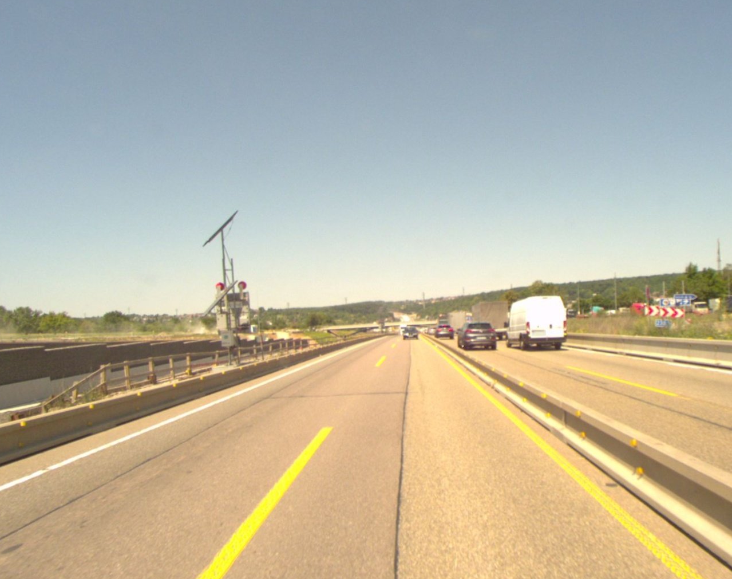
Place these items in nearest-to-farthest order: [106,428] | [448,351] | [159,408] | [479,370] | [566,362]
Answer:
1. [106,428]
2. [159,408]
3. [479,370]
4. [566,362]
5. [448,351]

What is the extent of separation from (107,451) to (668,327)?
1833 cm

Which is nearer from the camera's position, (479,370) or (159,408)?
(159,408)

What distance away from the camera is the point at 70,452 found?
8212mm

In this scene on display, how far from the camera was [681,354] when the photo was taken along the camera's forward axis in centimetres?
1633

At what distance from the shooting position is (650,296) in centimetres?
2561

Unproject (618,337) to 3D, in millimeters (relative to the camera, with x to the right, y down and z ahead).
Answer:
(10926, 2057, 21447)

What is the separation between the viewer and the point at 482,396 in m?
11.4

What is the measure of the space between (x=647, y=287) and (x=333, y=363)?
1632 centimetres

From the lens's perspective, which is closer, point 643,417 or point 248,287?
point 643,417

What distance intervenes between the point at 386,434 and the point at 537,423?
2291mm

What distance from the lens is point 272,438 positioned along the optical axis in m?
7.95

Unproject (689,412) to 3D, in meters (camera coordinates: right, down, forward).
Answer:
(5.65, 2.13, 8.48)

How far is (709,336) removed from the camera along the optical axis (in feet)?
53.1

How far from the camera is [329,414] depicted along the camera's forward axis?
982 centimetres

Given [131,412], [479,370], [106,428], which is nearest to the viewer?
[106,428]

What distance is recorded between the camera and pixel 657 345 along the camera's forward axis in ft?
59.3

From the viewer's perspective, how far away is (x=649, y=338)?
18.9 m

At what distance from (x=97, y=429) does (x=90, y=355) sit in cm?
5688

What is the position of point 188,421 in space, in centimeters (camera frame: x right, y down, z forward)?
(-341, 258, 1029)

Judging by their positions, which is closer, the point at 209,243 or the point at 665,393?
the point at 665,393

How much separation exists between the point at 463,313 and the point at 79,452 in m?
66.6

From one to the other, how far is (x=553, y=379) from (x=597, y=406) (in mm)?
4634
